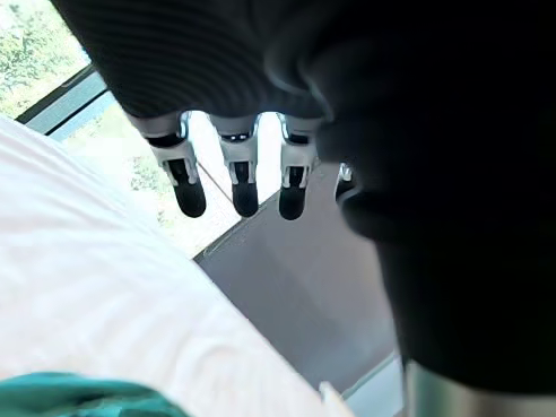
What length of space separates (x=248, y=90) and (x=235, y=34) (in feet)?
0.050

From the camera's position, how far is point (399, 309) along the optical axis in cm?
6.9

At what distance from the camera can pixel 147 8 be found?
6.8 centimetres

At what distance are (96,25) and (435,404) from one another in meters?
0.104

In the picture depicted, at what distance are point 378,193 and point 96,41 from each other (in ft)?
0.220

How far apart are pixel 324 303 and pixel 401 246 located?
1.694 metres

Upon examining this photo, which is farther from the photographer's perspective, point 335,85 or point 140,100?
point 140,100

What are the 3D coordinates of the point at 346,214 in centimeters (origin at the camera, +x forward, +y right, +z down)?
(7.1, 1.4, 0.1)

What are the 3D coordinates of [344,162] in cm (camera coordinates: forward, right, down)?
(6.7, 1.3, -0.9)

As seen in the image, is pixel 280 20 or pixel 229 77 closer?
pixel 280 20

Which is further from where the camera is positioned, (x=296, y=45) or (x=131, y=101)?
(x=131, y=101)

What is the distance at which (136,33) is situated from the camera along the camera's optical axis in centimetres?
7.2

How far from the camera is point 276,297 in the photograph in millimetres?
1637

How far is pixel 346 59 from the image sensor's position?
57mm

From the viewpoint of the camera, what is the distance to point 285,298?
1.644m

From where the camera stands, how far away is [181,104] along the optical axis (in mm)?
88

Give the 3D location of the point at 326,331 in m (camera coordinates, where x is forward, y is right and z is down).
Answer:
(1.663, 0.238, 0.613)

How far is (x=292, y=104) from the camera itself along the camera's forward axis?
0.089 metres

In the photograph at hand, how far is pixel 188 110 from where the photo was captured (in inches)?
3.59

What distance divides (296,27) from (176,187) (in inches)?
5.01
